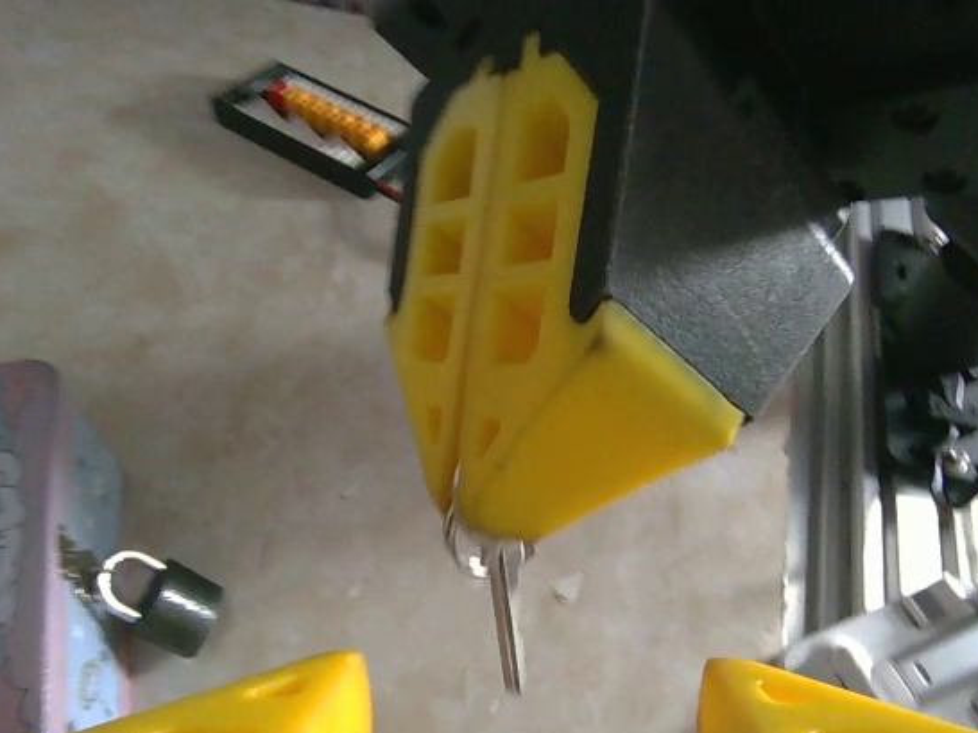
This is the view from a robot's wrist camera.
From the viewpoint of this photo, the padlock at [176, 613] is 0.28 m away.
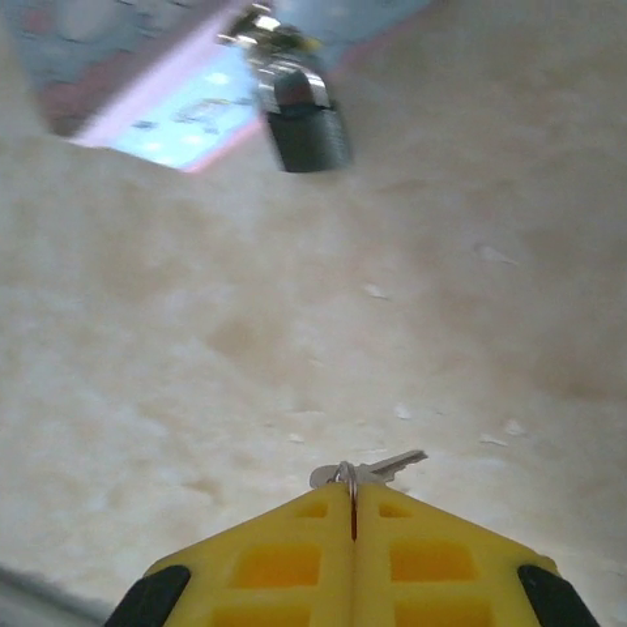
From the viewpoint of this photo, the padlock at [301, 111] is 0.21 m away.
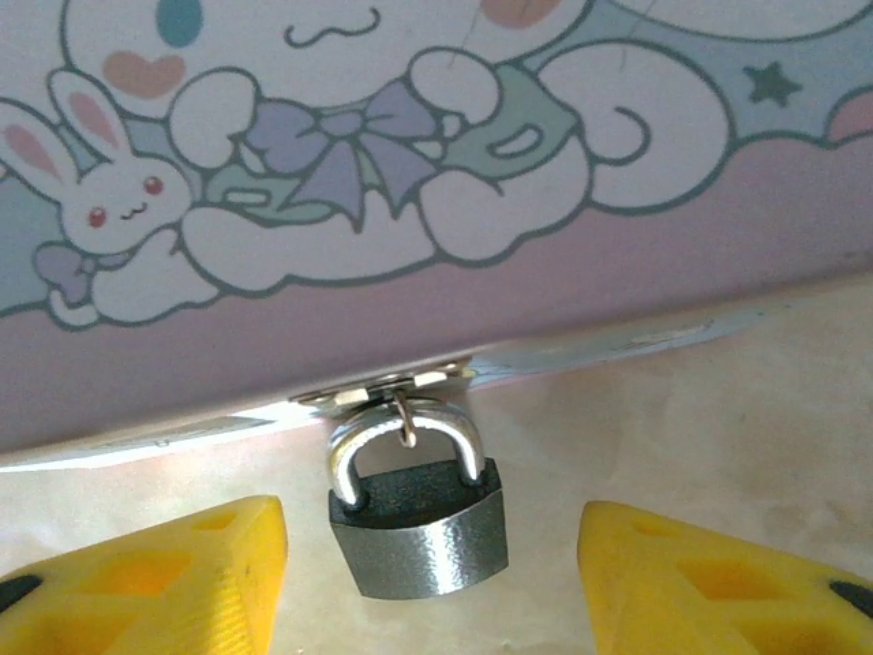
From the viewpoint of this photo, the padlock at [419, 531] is 0.09 m away.
